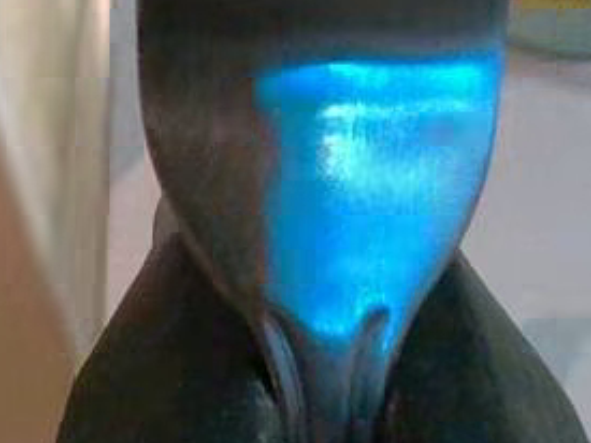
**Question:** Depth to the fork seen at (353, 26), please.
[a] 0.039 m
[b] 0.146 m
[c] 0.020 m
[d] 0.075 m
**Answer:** d

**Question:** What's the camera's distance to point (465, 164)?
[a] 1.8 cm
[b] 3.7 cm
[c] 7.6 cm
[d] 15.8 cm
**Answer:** c

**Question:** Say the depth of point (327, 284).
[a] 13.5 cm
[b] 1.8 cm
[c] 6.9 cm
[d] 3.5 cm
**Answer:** c

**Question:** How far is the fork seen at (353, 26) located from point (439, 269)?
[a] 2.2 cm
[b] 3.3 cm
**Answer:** a

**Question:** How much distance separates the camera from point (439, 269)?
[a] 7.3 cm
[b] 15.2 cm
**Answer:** a

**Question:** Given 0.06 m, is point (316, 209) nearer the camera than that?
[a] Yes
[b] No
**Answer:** b

